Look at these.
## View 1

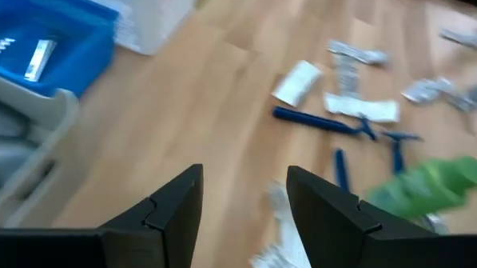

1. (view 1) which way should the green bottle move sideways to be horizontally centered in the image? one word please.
left
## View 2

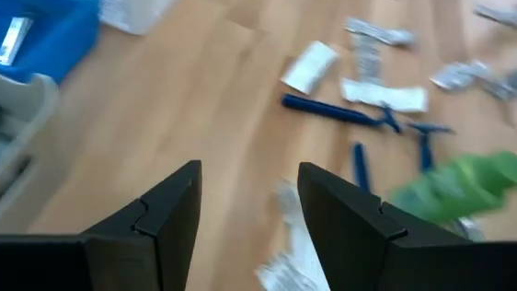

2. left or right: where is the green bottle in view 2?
right
